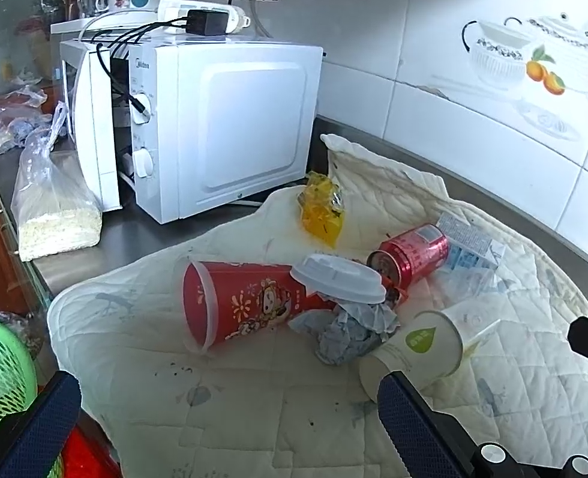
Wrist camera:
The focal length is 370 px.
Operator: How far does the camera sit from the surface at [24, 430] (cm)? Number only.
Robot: 6
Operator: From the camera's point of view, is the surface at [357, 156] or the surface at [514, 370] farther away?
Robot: surface at [357, 156]
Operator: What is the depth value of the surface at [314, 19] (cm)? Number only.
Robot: 62
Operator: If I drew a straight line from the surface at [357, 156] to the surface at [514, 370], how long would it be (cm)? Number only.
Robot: 38
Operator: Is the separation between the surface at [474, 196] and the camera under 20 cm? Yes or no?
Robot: no
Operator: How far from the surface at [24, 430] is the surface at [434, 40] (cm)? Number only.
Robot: 64
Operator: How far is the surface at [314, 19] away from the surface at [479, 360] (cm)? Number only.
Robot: 62
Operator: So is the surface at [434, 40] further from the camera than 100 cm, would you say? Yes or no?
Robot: no
